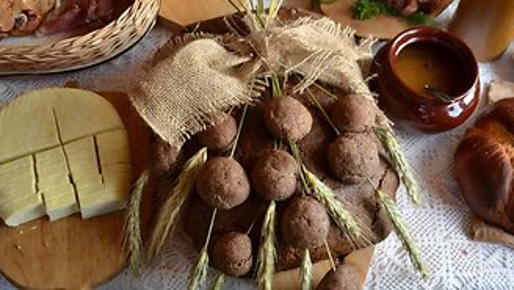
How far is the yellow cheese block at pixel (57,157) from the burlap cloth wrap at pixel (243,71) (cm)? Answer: about 27 cm
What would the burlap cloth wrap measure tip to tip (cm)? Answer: about 32 cm
